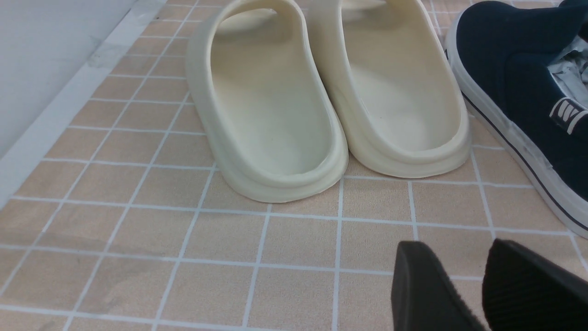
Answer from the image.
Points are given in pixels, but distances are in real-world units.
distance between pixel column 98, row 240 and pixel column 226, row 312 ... 4 inches.
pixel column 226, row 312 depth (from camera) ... 9 inches.
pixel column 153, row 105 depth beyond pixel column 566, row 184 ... 5 inches.
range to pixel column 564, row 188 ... 10 inches.
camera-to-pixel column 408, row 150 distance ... 11 inches.
